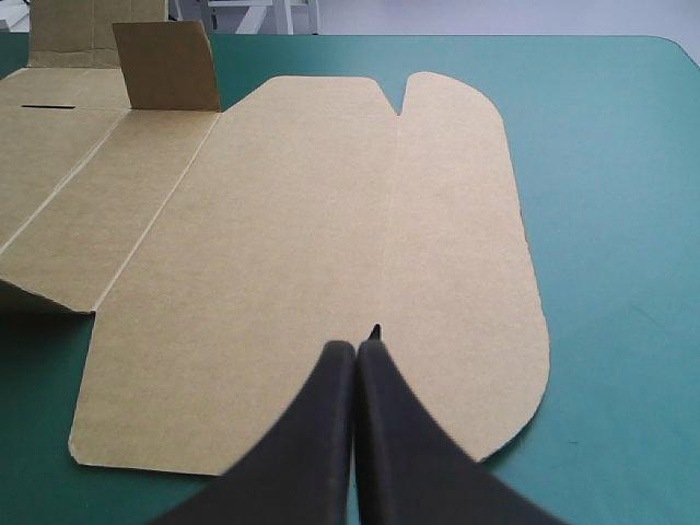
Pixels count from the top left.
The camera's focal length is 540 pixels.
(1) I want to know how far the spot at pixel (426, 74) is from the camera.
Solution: Depth: 592 mm.
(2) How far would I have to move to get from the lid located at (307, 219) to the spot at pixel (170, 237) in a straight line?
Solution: About 100 mm apart.
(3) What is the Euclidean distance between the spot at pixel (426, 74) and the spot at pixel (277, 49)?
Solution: Looks like 192 mm.
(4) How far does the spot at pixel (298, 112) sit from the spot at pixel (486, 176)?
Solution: That's roughly 201 mm.
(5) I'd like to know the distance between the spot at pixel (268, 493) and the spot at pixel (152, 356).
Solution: Close to 264 mm.
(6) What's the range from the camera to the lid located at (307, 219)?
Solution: 409 mm from the camera.
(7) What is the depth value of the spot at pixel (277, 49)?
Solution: It's about 662 mm away.
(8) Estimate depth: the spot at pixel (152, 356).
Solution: The spot at pixel (152, 356) sits about 306 mm away.
